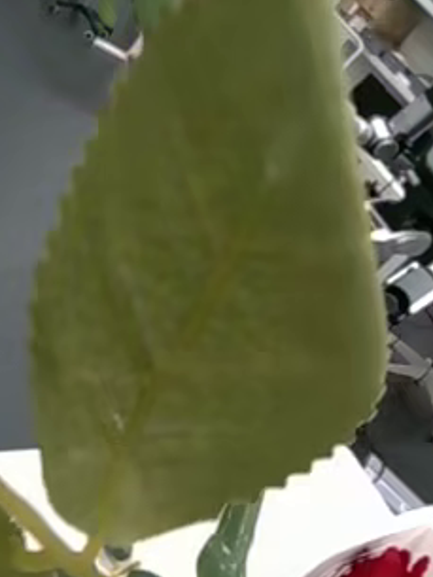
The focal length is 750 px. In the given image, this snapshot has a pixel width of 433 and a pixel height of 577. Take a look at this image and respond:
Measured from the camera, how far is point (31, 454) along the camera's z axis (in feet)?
1.99

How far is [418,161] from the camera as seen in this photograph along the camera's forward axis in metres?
2.16

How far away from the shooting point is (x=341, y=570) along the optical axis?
2.053 feet

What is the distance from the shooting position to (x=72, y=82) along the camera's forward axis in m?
3.64

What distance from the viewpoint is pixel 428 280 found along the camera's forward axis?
197.0cm

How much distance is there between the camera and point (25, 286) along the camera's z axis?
2213 mm

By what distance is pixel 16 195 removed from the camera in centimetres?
255.9

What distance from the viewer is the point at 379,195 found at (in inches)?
90.39

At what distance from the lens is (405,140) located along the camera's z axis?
2.24m
